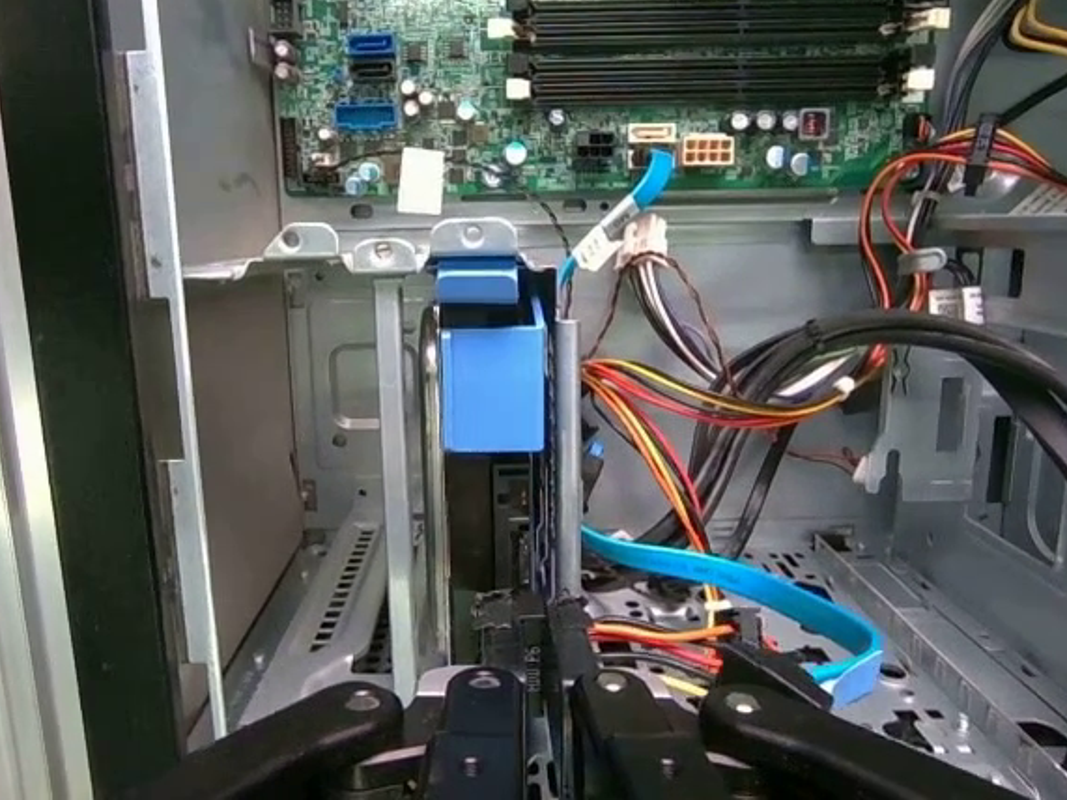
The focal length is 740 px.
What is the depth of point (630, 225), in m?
0.291
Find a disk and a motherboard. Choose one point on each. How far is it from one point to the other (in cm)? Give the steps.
Disk: pixel (494, 389), depth: about 15.4 cm
Motherboard: pixel (634, 34), depth: about 27.0 cm
Offset across the image: about 13.7 cm
Depth offset = 27.0 - 15.4 = 11.6 cm
Total distance = sqrt(offset across the image^2 + depth offset^2) = sqrt(13.7^2 + 11.6^2) = 18.0 cm
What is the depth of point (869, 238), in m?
0.275
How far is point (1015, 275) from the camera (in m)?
0.241
